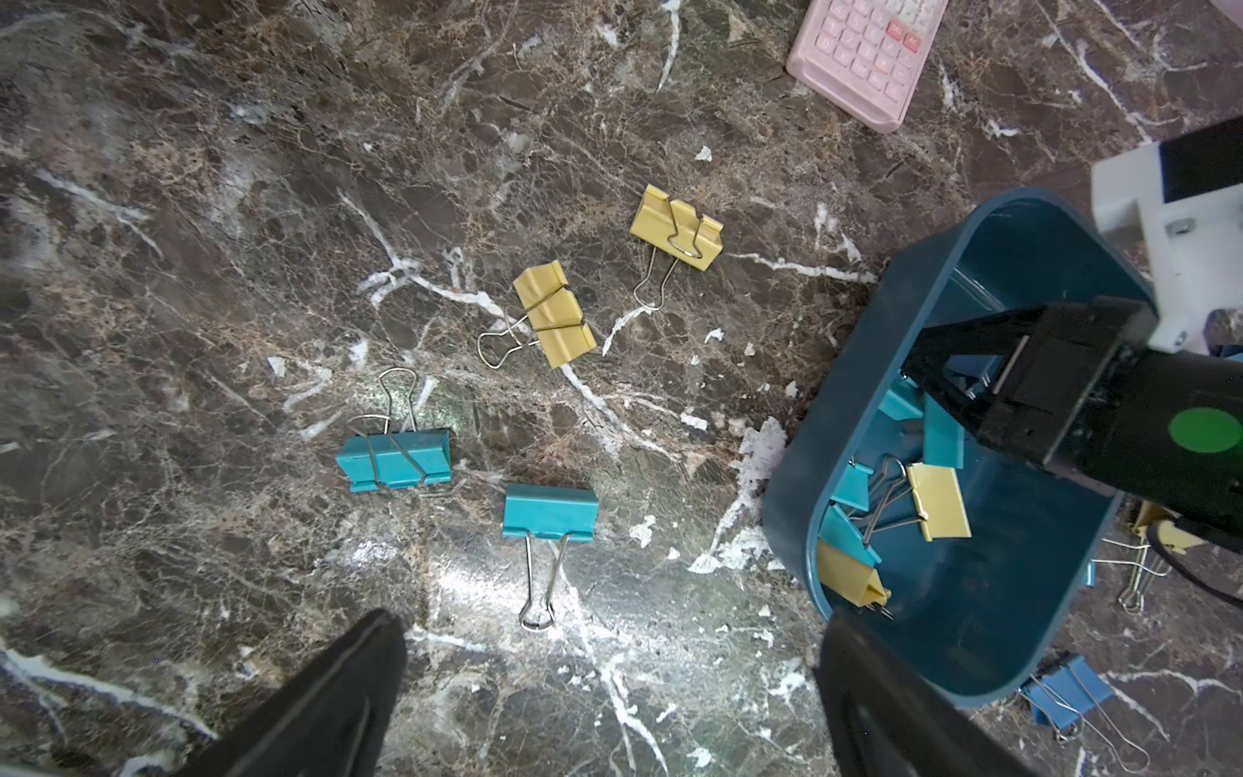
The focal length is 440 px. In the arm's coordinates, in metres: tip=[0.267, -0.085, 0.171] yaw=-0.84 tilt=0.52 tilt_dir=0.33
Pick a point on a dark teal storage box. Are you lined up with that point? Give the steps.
Dark teal storage box: at (841, 405)
Going straight down, the gripper lands at: (549, 486)
Error right in the image ~ 0.154 m
Error up in the image ~ 0.041 m
Image right, in the arm's axes = (cos(yaw), sin(yaw)) = (cos(-0.84), sin(-0.84)) = (0.667, -0.745)
Image up, in the arm's axes = (-sin(yaw), cos(yaw)) = (0.745, 0.667)
Move = error right * image right + error up * image up = 0.154 * (0.667, -0.745) + 0.041 * (0.745, 0.667) = (0.133, -0.087) m
Target = tip + move = (0.267, -0.085) + (0.133, -0.087) = (0.400, -0.172) m
Length of the move = sqrt(0.133**2 + (-0.087)**2) = 0.159 m
Lined up (within 0.02 m)? 0.159 >= 0.02, so no
